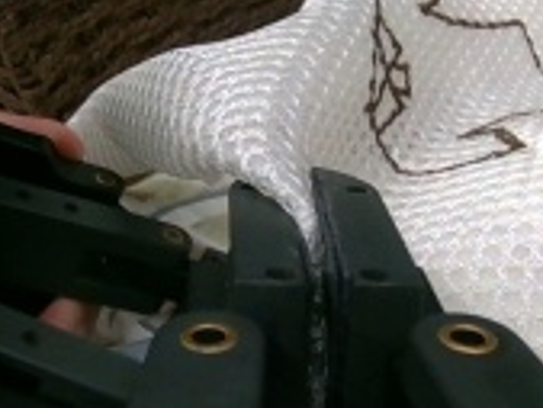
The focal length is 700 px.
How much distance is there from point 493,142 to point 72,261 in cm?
10.2

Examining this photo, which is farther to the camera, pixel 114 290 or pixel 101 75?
pixel 101 75

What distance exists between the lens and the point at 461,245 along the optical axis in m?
0.145

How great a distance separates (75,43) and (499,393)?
0.216 m

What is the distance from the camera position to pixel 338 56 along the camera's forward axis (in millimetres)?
159

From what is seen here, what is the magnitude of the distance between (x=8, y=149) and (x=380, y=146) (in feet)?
0.270

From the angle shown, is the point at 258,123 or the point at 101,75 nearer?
the point at 258,123

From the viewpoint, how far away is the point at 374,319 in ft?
0.325

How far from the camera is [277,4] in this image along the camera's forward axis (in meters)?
0.316

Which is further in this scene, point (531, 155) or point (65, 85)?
point (65, 85)

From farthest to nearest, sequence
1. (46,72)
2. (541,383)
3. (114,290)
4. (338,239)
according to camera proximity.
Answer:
(46,72), (114,290), (338,239), (541,383)

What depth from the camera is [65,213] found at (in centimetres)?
13.8

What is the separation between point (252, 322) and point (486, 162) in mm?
91

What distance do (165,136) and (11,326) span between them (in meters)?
0.068

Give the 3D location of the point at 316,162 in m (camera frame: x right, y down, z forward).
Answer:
(0.009, -0.009, 0.147)

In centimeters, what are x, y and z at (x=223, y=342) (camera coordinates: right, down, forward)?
(-0.6, 1.8, 9.2)

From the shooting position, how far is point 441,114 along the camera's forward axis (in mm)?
177

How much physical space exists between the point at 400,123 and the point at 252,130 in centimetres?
4.8

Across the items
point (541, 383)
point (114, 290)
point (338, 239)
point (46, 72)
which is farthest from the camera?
point (46, 72)

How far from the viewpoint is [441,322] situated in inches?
3.72

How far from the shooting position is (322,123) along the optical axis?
0.152m

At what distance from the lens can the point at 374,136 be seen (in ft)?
0.536

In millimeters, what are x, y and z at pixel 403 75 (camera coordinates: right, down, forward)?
(32, -32, 173)
